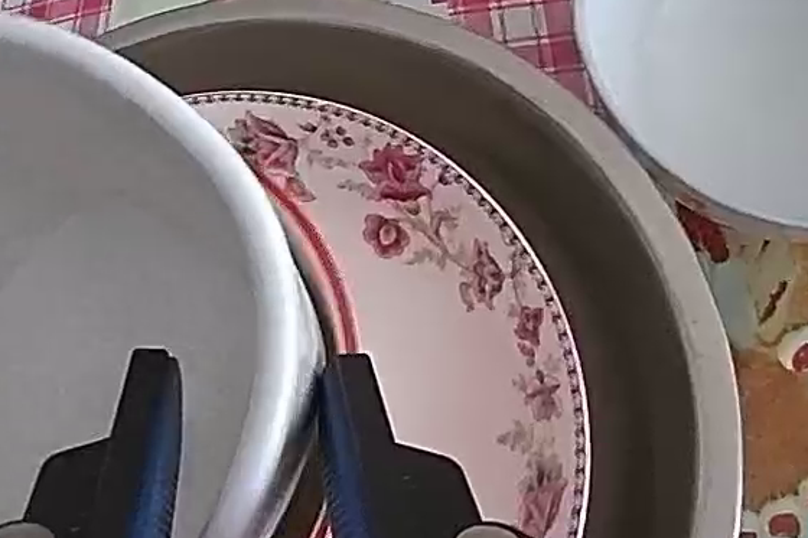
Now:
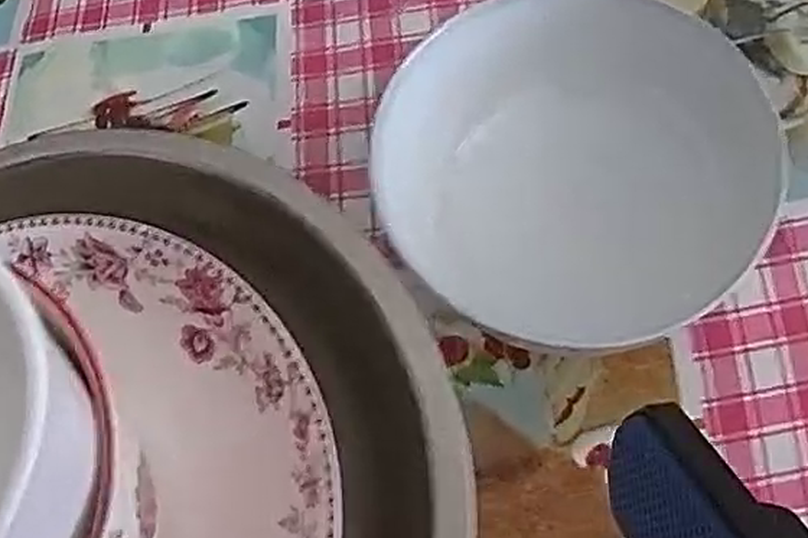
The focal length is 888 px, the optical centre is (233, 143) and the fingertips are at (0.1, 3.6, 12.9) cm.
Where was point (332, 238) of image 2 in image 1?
[547, 106]
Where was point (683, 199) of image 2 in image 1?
out of view
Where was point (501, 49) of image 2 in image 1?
out of view
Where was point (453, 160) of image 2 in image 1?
[655, 26]
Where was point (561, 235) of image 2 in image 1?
[772, 108]
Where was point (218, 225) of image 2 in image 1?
[408, 98]
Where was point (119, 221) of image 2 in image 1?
[289, 96]
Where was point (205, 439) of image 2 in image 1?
[396, 349]
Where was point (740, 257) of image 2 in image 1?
out of view
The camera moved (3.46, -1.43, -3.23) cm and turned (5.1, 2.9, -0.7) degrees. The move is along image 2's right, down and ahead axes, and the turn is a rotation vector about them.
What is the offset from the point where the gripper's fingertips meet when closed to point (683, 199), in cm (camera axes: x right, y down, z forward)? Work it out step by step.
Match in image 1: out of view, so can't triangulate
Depth by eye: about 22.8 cm
Right of the camera: about 12.7 cm
Down from the camera: about 1.6 cm
From the fingertips = (right, down, depth) - fingertips = (12.7, 1.6, 22.8) - (0.1, 3.6, 12.9) = (12.6, -2.0, 9.9) cm
Between the fingers? no
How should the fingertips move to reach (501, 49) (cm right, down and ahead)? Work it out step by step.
Match in image 1: out of view, so can't triangulate
Depth by eye: about 25.9 cm
Right of the camera: about 8.1 cm
Down from the camera: about -2.8 cm
From the fingertips = (right, down, depth) - fingertips = (8.1, -2.8, 25.9) - (0.1, 3.6, 12.9) = (8.0, -6.4, 13.0) cm
Between the fingers? no
